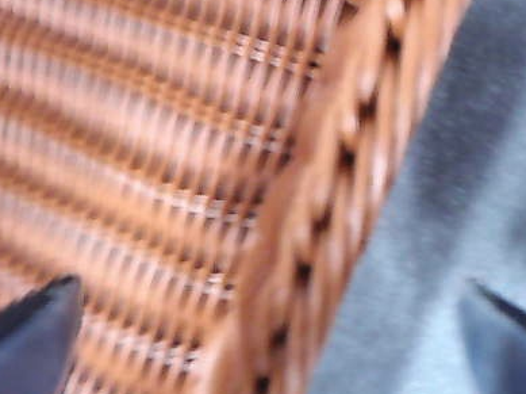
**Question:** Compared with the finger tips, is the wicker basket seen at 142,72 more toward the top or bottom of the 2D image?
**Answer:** The wicker basket seen at 142,72 is nearer the top of the 2D image than the finger tips.

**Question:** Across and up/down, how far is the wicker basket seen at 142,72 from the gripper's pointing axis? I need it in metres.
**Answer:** Go 0.040 metres left and 0.036 metres up.

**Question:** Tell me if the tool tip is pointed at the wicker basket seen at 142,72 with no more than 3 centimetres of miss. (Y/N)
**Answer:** N

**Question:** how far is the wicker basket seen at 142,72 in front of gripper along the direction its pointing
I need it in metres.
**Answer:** 0.060 metres ahead.

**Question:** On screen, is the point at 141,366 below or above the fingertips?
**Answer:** The point at 141,366 appears below the fingertips in the frame.

